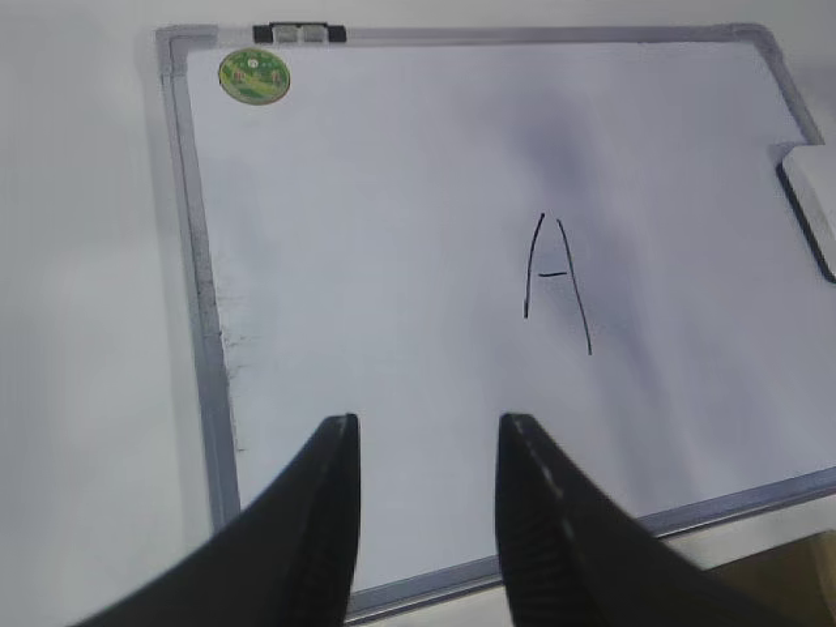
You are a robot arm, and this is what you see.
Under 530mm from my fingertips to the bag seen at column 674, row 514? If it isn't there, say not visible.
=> not visible
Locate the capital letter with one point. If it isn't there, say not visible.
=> column 555, row 280
